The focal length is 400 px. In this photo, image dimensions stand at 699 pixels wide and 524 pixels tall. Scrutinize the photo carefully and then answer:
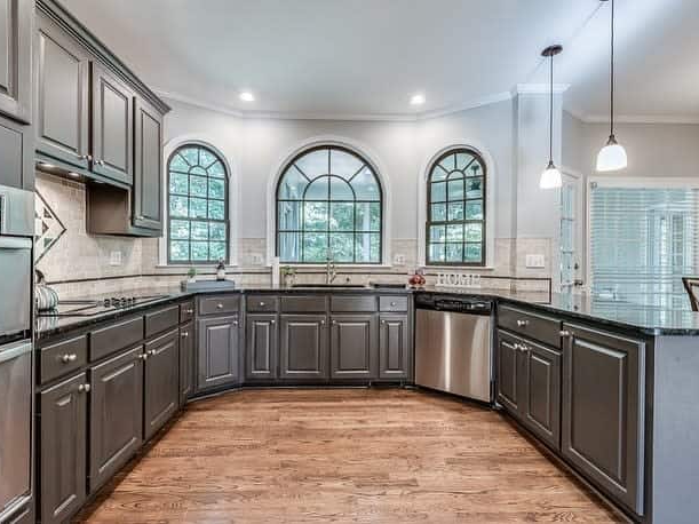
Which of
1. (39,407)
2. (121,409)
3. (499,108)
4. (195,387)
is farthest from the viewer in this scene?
(499,108)

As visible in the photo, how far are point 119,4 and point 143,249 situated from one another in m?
1.97

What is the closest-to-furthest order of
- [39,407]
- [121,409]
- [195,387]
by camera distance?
1. [39,407]
2. [121,409]
3. [195,387]

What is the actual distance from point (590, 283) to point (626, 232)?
69cm

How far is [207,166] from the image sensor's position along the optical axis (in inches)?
163

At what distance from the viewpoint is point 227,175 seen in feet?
13.9

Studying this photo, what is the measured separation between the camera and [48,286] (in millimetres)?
2242

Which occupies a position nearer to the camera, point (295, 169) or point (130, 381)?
point (130, 381)

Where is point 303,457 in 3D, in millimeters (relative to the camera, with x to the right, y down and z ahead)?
(-283, 1197, 2446)

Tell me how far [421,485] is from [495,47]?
9.92ft

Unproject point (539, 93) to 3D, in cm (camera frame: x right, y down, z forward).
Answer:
(175, -156, 373)

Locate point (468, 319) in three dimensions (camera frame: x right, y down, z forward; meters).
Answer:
(1.00, 0.49, 3.39)

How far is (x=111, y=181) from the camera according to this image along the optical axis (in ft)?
8.41

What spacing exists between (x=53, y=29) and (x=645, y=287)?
5.49m

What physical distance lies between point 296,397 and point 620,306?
8.26 feet

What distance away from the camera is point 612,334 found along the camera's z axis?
1947mm

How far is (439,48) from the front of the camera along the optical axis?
3.02 meters

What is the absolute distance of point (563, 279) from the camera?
411 cm

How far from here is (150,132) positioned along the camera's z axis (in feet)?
10.1

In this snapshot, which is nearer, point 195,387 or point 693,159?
point 195,387

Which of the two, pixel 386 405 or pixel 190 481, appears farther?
pixel 386 405

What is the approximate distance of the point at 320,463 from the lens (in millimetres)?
2368

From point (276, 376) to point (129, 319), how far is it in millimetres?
1726
